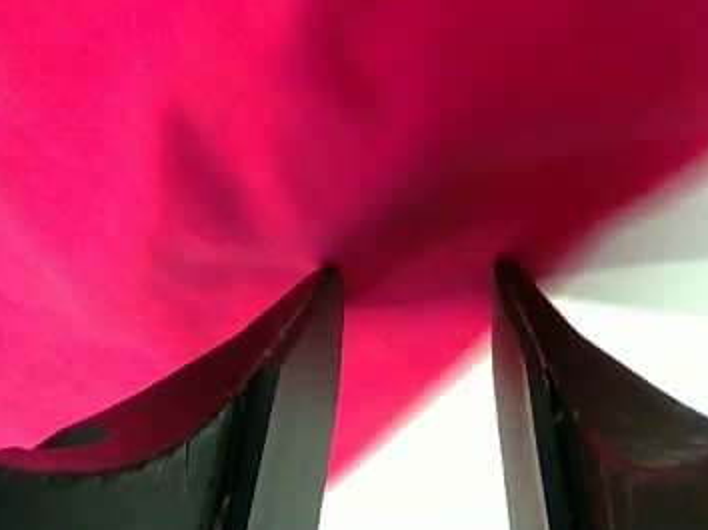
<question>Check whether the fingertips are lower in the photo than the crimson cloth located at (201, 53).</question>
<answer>yes</answer>
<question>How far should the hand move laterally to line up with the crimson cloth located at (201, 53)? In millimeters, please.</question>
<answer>left 32 mm</answer>
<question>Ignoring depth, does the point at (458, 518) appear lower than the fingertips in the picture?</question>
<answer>yes</answer>
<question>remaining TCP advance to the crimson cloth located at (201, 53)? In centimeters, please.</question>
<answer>1.3 cm</answer>
